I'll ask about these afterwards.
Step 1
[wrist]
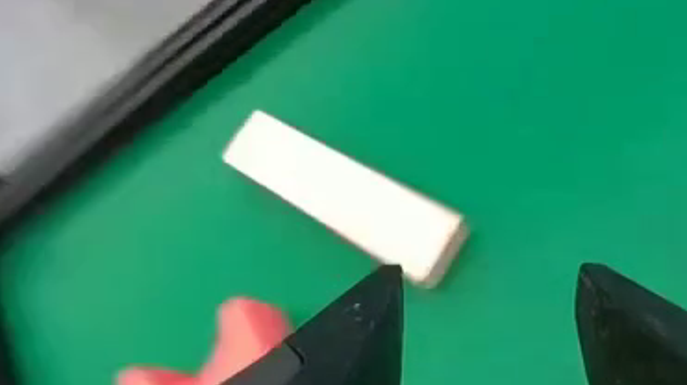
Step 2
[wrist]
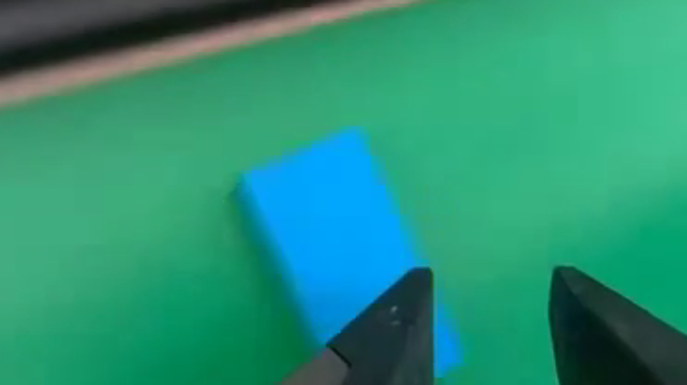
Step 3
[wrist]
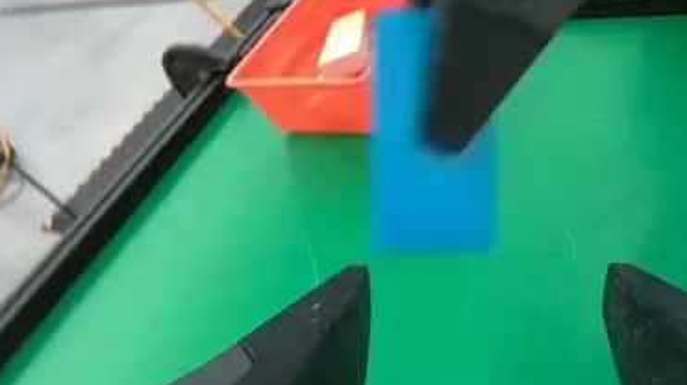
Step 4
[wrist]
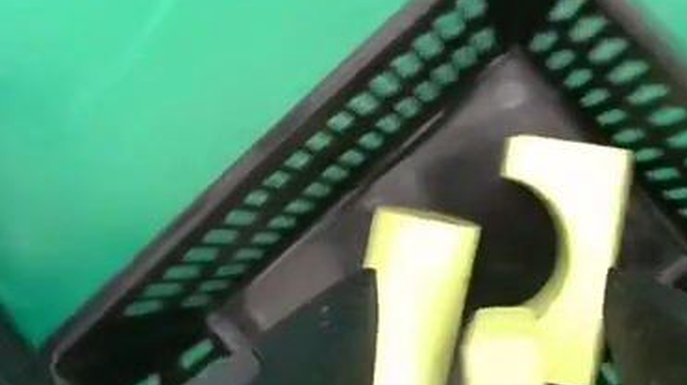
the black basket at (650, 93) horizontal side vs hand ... Right
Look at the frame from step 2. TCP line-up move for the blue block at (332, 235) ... 0.03 m to the left, 0.00 m up
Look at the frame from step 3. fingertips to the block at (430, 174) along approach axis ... 0.06 m
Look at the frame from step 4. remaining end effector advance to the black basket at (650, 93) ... 0.04 m
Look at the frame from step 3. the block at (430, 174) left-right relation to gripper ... Left
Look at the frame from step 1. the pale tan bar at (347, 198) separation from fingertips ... 0.16 m
